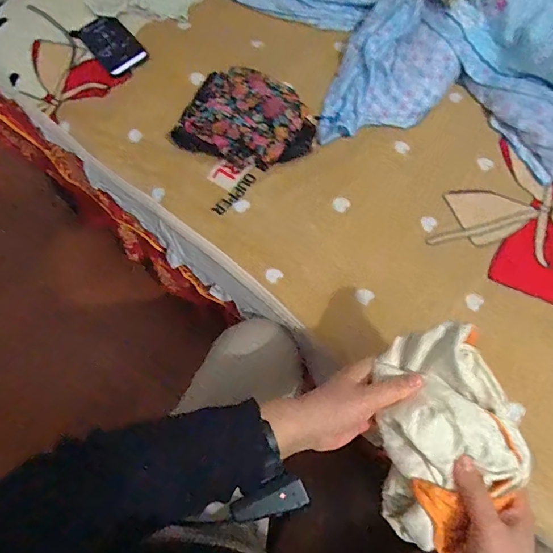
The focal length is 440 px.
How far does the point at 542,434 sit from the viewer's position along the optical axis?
1.603 feet

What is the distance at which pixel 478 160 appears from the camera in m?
0.637

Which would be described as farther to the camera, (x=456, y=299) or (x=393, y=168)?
(x=393, y=168)

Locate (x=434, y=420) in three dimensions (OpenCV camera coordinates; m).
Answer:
(0.136, 0.125, 0.378)

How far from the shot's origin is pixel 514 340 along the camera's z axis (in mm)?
524

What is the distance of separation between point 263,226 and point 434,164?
0.868ft

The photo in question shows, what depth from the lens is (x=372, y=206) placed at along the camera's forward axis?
23.64 inches

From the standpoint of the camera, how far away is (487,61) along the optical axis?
0.650 m

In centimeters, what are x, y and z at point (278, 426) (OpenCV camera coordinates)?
(0.2, 13.1, 38.1)

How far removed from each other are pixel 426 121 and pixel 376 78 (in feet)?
0.325

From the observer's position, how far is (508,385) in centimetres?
50.9

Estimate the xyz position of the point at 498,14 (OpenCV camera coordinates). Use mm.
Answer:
(314, -371, 617)

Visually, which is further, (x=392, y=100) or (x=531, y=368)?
(x=392, y=100)

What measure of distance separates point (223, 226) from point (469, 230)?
0.337 m

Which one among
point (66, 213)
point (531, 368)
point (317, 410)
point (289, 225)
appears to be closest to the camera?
point (317, 410)

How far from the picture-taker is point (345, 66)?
2.257ft

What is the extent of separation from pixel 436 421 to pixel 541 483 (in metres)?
0.198

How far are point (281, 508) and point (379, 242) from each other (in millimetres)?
349

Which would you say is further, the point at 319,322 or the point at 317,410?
the point at 319,322

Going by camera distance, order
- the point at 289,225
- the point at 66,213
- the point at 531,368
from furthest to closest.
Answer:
1. the point at 66,213
2. the point at 289,225
3. the point at 531,368

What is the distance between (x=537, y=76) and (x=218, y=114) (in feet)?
1.465

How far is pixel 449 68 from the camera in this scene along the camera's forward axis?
654 millimetres

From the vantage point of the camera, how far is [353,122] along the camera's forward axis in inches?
25.65
